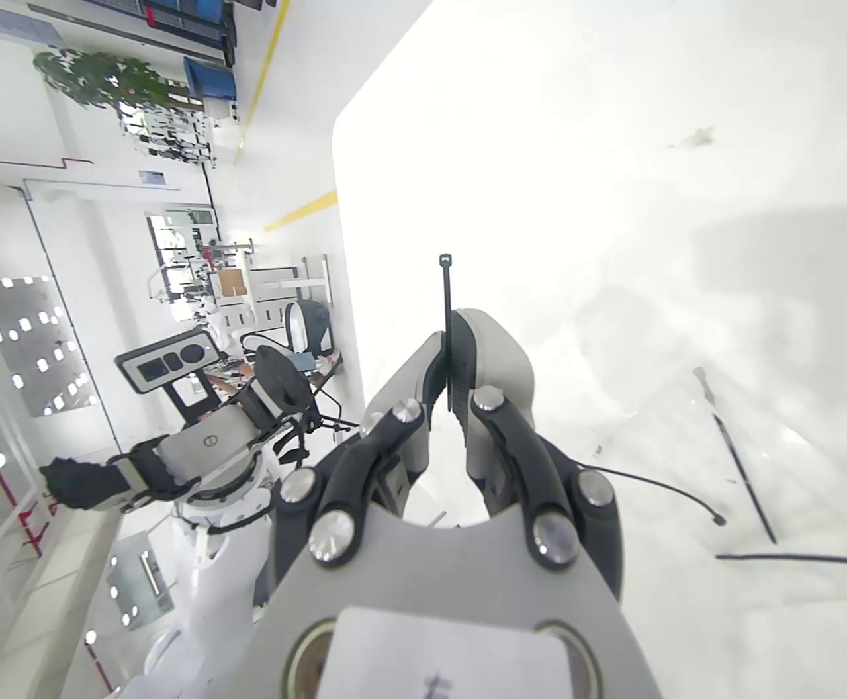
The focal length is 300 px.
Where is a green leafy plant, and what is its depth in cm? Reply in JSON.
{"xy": [136, 91], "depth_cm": 370.8}
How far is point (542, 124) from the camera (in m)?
0.218
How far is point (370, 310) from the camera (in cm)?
50.3
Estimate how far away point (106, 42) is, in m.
3.291
